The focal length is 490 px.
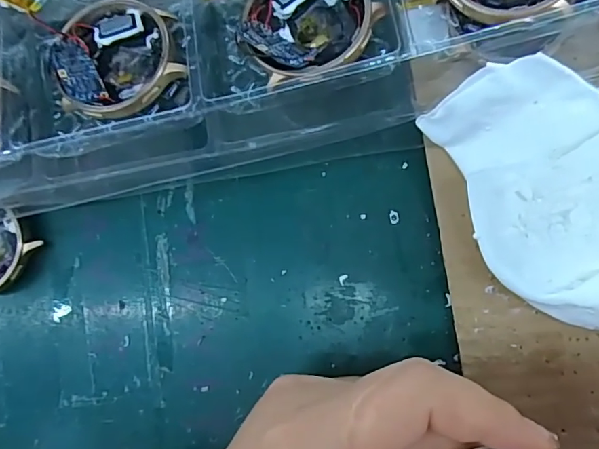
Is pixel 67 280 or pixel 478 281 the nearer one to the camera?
pixel 478 281

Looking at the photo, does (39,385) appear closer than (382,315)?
No

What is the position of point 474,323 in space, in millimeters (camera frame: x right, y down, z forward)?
(66, 37, 176)

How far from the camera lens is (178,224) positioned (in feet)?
0.712

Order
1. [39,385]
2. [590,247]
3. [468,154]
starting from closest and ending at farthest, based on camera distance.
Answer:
[590,247] → [468,154] → [39,385]

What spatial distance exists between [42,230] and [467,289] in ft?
0.600

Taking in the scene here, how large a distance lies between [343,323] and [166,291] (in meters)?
0.077

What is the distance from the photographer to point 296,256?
0.672ft

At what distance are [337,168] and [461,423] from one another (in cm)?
11.4

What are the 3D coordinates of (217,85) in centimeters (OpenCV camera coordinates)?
(-2.9, -5.0, 18.6)

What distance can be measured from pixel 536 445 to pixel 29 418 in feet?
0.683

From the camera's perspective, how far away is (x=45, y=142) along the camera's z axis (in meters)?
0.192

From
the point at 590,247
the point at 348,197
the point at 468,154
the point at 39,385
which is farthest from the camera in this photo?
the point at 39,385

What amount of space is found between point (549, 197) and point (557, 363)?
0.197 ft

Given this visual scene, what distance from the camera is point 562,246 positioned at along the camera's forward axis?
0.532 ft

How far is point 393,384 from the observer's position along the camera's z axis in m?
0.127

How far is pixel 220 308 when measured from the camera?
0.687 ft

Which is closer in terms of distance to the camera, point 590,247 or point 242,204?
point 590,247

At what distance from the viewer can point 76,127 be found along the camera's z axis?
19.6 cm

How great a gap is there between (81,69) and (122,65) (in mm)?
14

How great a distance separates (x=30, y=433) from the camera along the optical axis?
0.222m

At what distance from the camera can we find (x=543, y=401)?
16.8 cm

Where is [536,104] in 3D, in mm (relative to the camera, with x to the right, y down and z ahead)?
(81, -41, 163)
